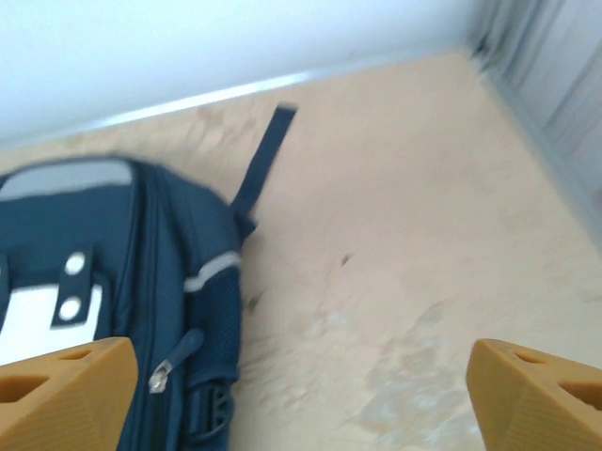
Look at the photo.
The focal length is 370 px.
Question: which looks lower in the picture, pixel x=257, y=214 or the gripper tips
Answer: The gripper tips

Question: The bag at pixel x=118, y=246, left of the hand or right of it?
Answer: Left

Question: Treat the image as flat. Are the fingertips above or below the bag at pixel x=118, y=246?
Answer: Below

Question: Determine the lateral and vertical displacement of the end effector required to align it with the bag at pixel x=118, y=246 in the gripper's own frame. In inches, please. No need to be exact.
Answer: 6 inches left, 3 inches down

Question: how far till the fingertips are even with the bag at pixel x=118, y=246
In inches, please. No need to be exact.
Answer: Around 7 inches

